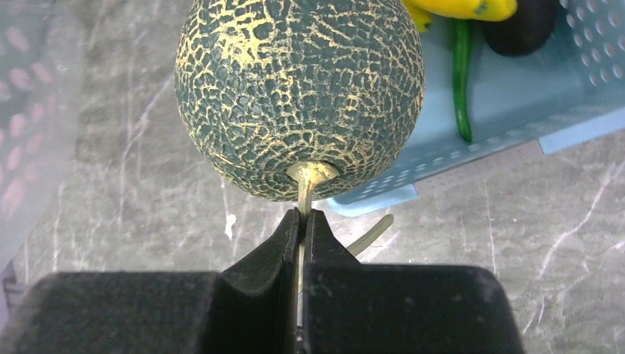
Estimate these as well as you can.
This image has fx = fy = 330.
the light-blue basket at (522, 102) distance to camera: 263 mm
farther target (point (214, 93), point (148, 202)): point (148, 202)
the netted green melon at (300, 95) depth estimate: 110 mm
